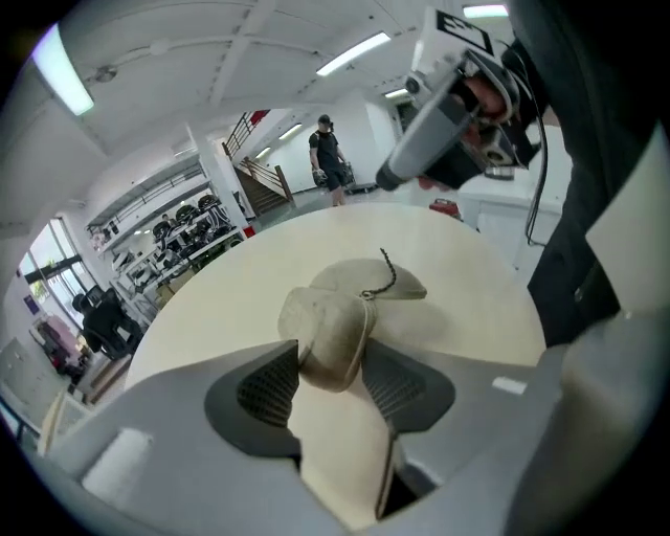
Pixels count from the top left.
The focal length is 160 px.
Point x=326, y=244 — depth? about 41.8 centimeters
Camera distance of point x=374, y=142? about 356.6 centimeters
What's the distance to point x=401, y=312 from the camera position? about 18.9 centimeters
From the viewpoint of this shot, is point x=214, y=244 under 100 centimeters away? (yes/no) no
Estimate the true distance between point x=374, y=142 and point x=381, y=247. about 471.2 centimeters
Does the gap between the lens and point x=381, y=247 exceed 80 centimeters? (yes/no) no
